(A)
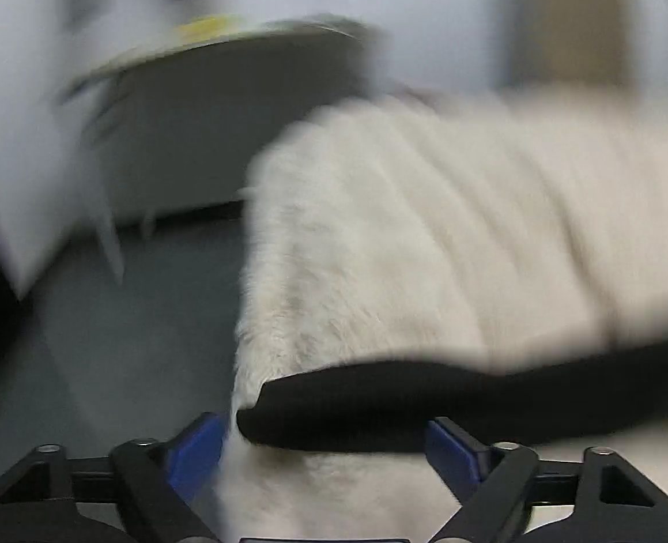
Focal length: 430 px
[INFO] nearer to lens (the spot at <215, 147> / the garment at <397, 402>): The garment at <397, 402>.
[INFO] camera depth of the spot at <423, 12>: 133 centimeters.
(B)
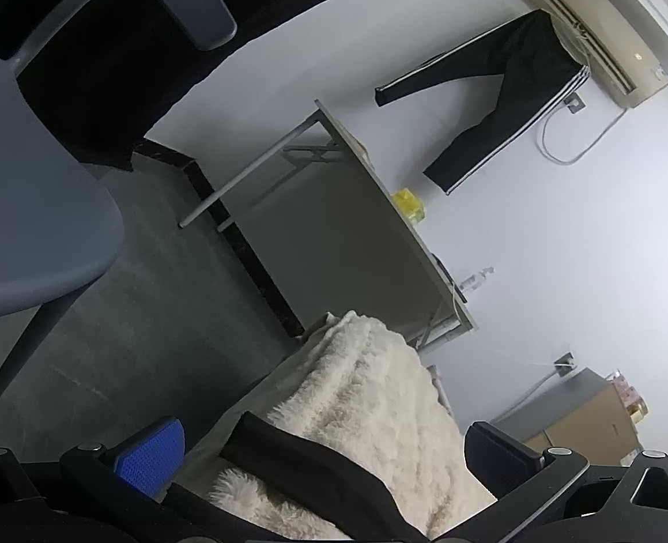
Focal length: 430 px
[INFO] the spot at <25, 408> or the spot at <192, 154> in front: The spot at <25, 408>.
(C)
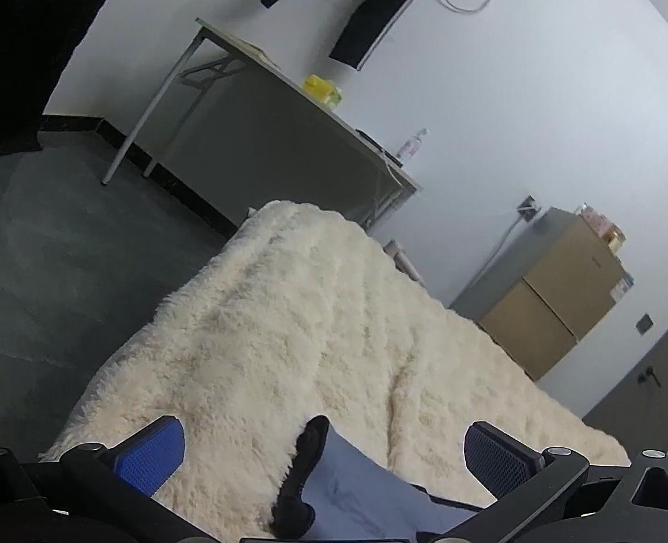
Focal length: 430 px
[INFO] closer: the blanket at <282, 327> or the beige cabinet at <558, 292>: The blanket.
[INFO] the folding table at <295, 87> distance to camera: 135 centimeters.
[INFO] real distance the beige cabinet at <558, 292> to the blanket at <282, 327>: 136 centimeters.
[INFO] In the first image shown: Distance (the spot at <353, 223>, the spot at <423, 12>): 135 centimeters.
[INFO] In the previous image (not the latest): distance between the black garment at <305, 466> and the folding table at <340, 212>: 163 centimeters.
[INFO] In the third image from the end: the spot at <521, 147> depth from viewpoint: 52 centimeters.
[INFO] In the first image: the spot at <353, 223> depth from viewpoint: 36 centimeters.
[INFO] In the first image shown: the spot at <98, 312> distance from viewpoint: 128 centimeters.
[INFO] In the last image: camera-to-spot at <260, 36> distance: 168 centimeters.
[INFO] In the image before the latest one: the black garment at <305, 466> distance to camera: 36 centimeters.
